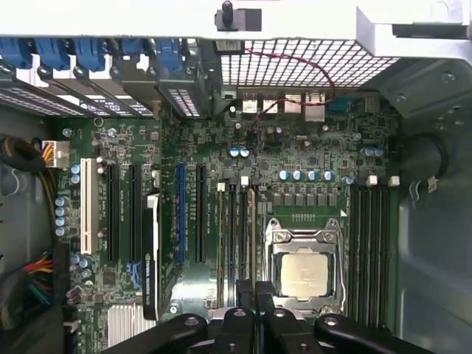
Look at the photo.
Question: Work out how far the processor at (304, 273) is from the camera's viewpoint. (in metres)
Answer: 0.268 metres.

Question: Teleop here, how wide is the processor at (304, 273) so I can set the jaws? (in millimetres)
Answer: 44 millimetres.

